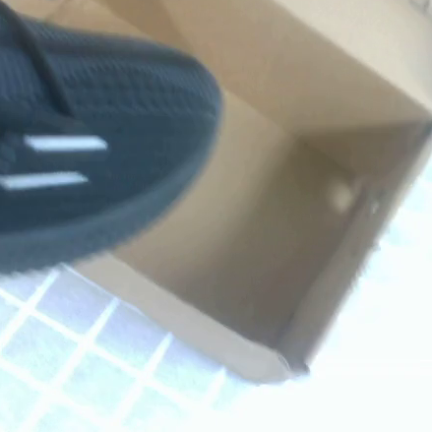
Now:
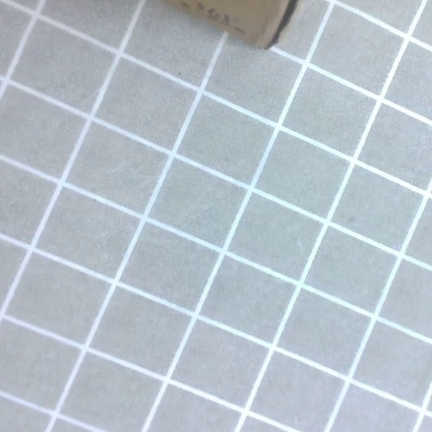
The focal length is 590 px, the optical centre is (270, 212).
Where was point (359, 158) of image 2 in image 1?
out of view
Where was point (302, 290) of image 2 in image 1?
out of view
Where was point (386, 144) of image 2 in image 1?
out of view
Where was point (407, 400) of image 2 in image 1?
out of view
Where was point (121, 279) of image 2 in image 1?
out of view
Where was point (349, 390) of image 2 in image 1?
out of view
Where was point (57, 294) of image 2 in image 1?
out of view
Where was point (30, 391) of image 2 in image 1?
out of view
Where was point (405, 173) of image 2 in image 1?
out of view
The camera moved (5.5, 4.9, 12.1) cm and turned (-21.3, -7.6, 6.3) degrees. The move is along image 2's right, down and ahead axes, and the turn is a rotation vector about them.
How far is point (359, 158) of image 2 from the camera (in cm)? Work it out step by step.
In image 1: out of view, so can't triangulate
Depth ≈ 34.4 cm
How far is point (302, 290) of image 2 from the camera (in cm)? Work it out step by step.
In image 1: out of view, so can't triangulate
Depth ≈ 34.0 cm
